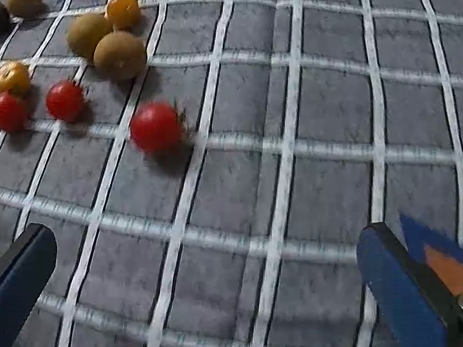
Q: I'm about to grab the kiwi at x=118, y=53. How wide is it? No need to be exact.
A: 3 centimetres
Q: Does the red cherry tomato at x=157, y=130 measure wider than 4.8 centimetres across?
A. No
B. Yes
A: A
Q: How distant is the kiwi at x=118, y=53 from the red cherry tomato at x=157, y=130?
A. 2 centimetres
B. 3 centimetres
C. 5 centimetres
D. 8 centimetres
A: C
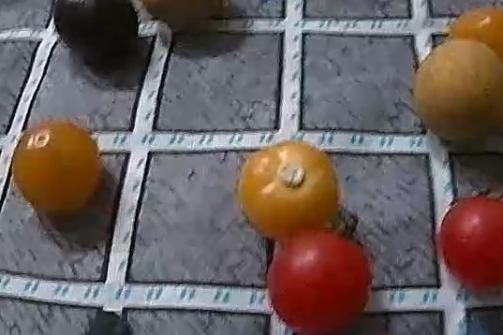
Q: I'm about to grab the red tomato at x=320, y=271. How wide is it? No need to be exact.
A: 2 centimetres
